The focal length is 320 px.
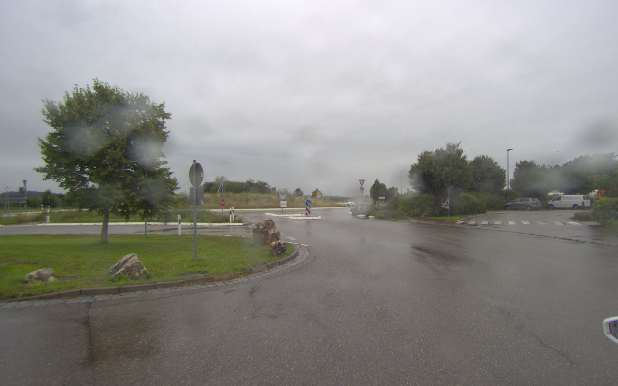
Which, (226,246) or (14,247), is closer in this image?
(14,247)

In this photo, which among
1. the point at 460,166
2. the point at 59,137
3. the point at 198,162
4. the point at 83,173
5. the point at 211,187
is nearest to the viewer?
the point at 198,162

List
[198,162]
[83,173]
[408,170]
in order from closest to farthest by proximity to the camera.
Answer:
[198,162], [83,173], [408,170]

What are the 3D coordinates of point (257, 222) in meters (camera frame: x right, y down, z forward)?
(-1.96, 0.96, 11.55)

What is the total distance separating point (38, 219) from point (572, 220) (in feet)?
132

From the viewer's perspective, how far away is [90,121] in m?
10.9

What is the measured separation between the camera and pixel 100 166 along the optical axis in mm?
10476

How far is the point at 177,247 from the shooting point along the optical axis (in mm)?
10621

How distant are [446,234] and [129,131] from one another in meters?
13.1

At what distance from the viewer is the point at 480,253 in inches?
351

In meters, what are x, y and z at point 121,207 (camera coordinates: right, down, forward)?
(-6.77, 0.43, 11.33)

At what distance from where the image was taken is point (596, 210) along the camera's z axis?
1651cm

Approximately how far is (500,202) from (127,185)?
4502 centimetres

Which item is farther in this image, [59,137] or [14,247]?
[59,137]

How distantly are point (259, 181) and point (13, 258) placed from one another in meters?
55.8

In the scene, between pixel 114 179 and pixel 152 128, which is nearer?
pixel 114 179

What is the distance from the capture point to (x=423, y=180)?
2908cm

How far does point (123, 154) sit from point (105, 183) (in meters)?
1.48

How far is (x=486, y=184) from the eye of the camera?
4417 centimetres

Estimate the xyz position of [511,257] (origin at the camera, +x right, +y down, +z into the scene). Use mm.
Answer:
(5201, 1559, 8223)

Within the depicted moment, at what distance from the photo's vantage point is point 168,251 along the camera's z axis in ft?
31.2

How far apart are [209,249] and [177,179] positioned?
433 cm

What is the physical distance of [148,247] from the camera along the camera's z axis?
10523mm
